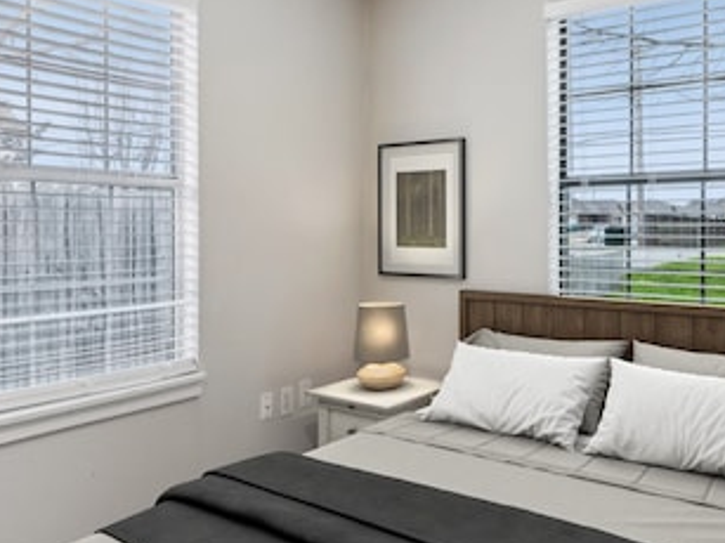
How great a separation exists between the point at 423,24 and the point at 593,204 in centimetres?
129

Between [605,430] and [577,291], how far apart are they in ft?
3.12

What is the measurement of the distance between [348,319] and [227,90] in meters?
1.38

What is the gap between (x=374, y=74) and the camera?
381 cm

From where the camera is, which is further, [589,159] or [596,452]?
[589,159]

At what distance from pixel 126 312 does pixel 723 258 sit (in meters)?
2.39

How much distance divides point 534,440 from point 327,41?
7.35ft

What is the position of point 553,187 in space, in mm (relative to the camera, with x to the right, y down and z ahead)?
(881, -390, 3207)

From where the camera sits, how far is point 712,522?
188 centimetres

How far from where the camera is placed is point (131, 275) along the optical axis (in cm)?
282

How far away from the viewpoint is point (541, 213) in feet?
10.6

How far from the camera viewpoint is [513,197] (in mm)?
3307

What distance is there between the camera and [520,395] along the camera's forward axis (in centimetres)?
261

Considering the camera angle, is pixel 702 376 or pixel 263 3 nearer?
pixel 702 376

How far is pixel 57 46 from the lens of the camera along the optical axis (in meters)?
2.52

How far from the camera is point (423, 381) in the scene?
3544 millimetres

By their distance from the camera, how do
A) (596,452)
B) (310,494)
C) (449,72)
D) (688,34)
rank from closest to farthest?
(310,494) < (596,452) < (688,34) < (449,72)

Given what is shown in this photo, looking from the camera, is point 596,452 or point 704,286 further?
point 704,286

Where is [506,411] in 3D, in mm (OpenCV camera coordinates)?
(529, 507, 2604)

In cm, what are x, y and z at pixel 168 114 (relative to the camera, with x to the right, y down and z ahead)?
(-80, -66, 292)

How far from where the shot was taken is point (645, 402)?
7.66 ft

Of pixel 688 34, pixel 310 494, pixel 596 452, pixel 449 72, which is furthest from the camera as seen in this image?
pixel 449 72

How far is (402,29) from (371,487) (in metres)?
2.51
